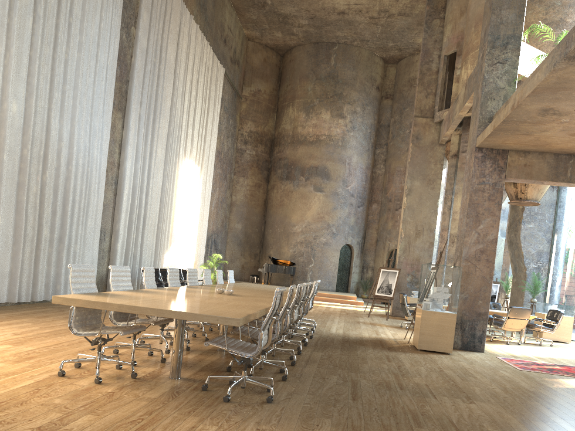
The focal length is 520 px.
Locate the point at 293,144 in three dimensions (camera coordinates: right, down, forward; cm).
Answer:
(25, -325, 2461)

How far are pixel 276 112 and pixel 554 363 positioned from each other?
19.8 meters

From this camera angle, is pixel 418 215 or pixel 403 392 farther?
pixel 418 215

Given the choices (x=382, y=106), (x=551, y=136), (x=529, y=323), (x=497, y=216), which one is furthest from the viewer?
(x=382, y=106)

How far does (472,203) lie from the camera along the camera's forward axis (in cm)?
992

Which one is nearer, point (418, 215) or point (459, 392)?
point (459, 392)

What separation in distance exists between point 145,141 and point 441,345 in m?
9.36

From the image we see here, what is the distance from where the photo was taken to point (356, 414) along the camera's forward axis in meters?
4.30

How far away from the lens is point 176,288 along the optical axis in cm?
684

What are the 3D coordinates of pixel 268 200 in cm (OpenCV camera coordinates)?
(-94, -69, 2566)

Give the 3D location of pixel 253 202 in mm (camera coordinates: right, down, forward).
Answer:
(-1631, -596, 25174)

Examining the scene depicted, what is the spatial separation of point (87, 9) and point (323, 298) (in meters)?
13.6

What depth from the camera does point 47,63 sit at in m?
9.62

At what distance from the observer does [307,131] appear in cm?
2434

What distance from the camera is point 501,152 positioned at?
996 centimetres

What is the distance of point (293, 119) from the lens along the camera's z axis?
81.5ft

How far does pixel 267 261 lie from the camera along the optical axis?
2476cm

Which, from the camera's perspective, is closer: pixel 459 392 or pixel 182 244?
pixel 459 392

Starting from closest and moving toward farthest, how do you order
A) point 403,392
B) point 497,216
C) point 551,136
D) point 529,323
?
point 403,392, point 551,136, point 497,216, point 529,323

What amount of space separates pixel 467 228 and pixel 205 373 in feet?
21.2

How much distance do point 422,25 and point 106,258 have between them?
1629cm

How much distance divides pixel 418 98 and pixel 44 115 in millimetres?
11789

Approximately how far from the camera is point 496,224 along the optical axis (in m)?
9.82
